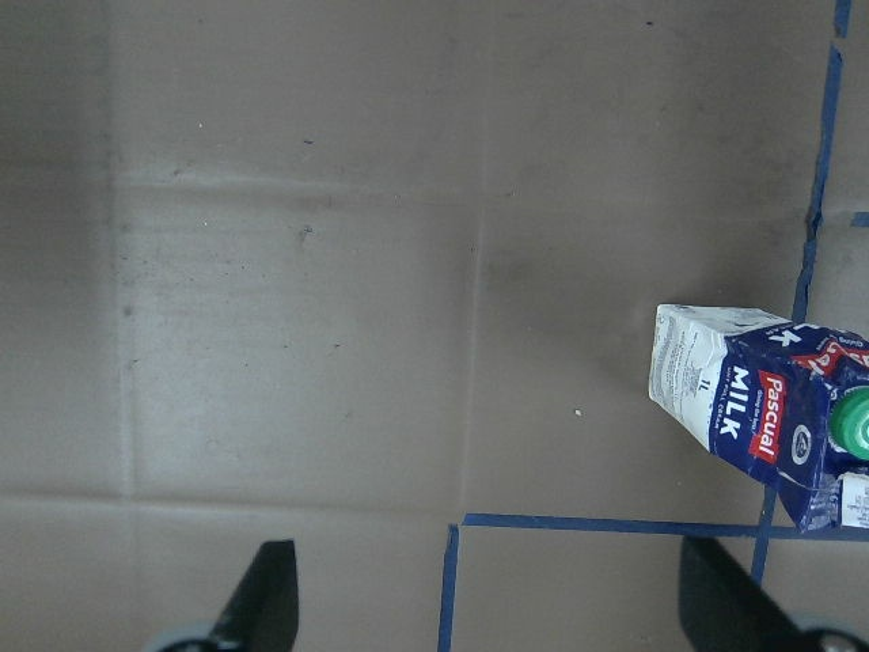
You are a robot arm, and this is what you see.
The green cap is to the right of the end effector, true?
Yes.
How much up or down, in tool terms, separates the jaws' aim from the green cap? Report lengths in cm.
The vertical component of the green cap's offset from the gripper axis, in the wrist image, is 0.7 cm up.
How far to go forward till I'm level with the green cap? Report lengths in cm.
The fingertips would draw level with the green cap after a forward move of 11.1 cm.
